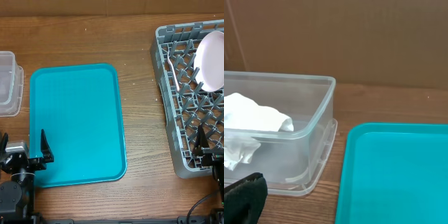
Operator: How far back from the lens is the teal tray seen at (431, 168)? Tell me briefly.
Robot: I'd estimate 304 mm.
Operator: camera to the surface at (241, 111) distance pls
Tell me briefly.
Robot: I'd estimate 346 mm.
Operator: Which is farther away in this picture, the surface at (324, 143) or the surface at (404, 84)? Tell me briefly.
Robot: It's the surface at (404, 84).
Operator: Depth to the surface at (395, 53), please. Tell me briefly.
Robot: 545 mm from the camera.
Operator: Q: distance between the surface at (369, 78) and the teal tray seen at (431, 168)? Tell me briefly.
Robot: Just about 357 mm.
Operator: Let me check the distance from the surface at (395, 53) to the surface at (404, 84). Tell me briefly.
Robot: About 98 mm, straight-line.
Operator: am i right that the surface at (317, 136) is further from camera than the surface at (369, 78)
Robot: No
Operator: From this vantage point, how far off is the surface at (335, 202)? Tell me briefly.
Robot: Close to 272 mm.
